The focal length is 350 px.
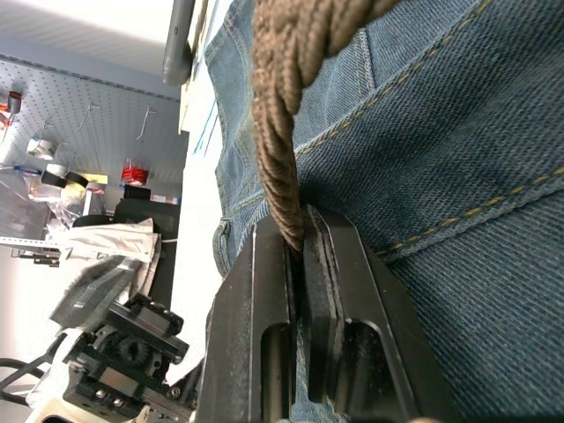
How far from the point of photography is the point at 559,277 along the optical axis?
2.38 inches

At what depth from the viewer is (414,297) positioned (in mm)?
84

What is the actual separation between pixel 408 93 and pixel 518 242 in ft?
0.140

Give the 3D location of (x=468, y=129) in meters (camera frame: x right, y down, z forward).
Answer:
(0.043, -0.018, 0.078)

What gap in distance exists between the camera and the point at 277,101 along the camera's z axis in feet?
0.201

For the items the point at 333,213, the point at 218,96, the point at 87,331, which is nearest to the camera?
the point at 333,213

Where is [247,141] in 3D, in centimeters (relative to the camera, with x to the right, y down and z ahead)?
(-2.6, -5.1, 26.3)

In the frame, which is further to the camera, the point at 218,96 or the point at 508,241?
the point at 218,96

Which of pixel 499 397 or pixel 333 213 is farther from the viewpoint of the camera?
pixel 333 213

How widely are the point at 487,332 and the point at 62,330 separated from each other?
216mm

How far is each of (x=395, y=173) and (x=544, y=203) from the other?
0.122ft

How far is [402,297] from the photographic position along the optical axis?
6.2 centimetres

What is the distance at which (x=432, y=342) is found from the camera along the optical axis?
7.8 centimetres

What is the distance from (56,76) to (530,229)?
1.055 metres

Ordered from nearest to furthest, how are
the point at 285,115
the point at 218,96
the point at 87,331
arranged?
1. the point at 285,115
2. the point at 87,331
3. the point at 218,96

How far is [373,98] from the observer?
94 mm

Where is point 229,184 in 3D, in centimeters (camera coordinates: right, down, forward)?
(-4.5, -2.1, 29.9)

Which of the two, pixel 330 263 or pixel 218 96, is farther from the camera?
pixel 218 96

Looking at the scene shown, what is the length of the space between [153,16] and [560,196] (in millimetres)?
963

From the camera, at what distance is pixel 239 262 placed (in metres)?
0.070

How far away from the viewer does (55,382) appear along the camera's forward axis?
0.180 m

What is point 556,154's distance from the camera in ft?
0.204

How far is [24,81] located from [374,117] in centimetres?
108.8
